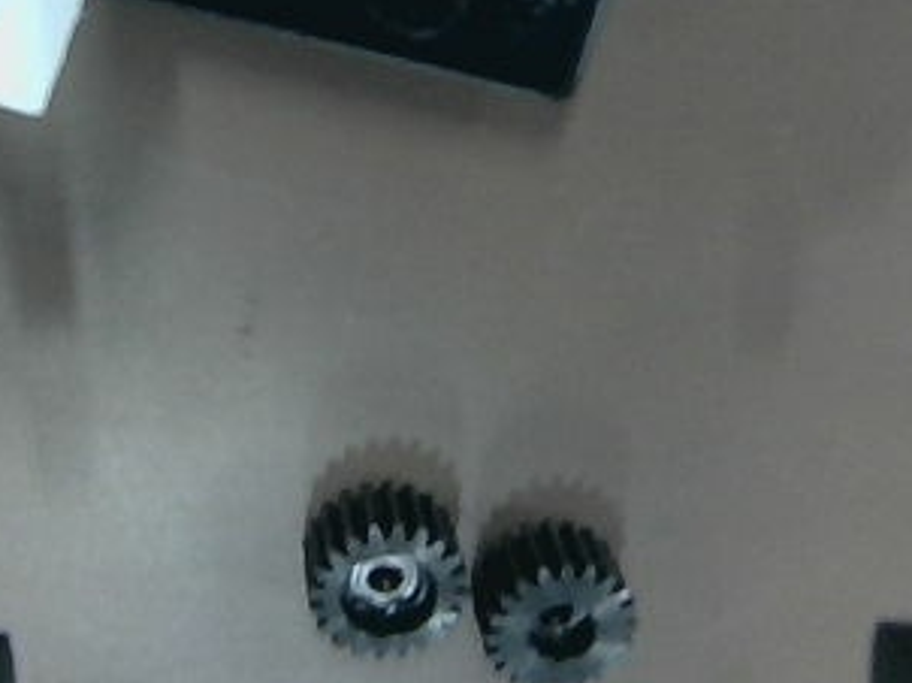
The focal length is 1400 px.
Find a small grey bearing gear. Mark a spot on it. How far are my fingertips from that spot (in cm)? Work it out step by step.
Where the fingertips would meet: at (433, 662), depth ≈ 16.0 cm
Small grey bearing gear: at (388, 578), depth ≈ 19.4 cm
Forward = object depth − fingertip depth = 19.4 − 16.0 = 3.4 cm
Right of the fingertips ≈ -0.4 cm
Down from the fingertips ≈ 0.0 cm
Distance = √(forward² + right² + down²) = √(3.4² + (-0.4)² + 0.0²) = 3.4 cm
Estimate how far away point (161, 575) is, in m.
0.196
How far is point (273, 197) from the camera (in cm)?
17.7
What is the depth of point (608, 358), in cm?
19.0
